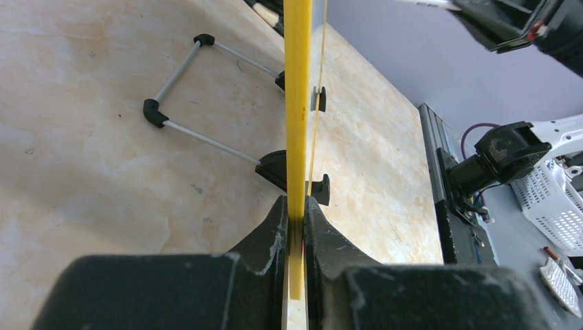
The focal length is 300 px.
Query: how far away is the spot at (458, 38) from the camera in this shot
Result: around 27.8 inches
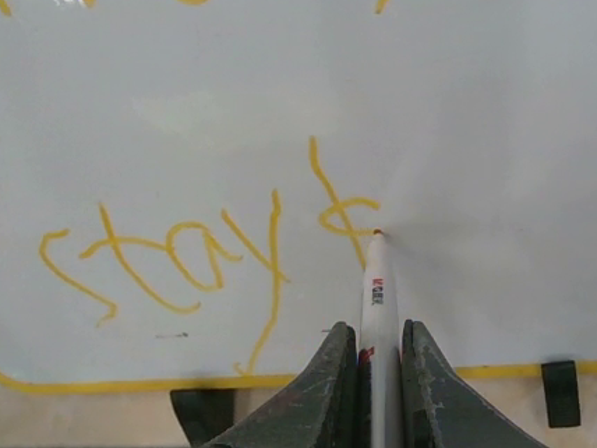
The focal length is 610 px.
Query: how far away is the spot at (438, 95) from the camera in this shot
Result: around 7.4 inches
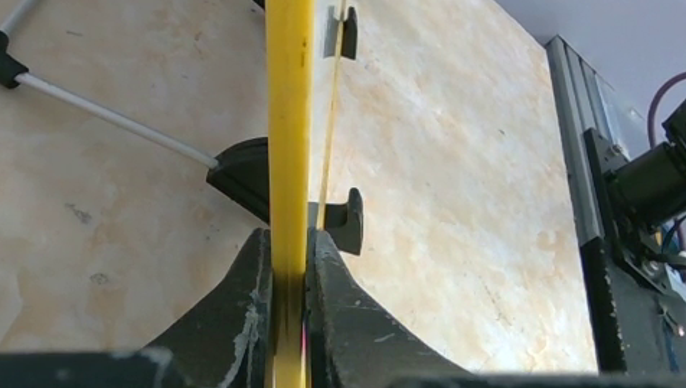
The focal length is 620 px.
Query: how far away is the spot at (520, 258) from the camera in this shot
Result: around 16.7 inches
